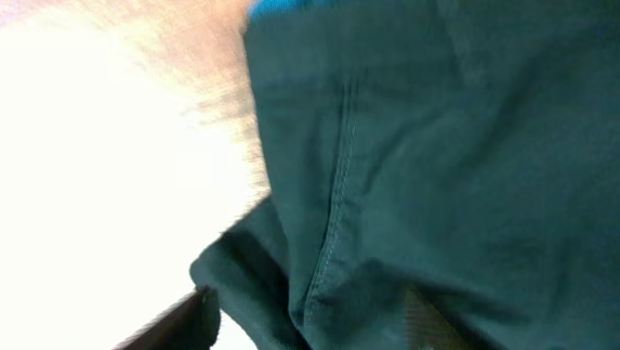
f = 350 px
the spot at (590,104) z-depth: 14cm
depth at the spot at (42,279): 21cm
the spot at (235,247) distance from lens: 19cm
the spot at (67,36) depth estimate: 20cm
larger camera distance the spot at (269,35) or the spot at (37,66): the spot at (37,66)
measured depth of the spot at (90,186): 20cm
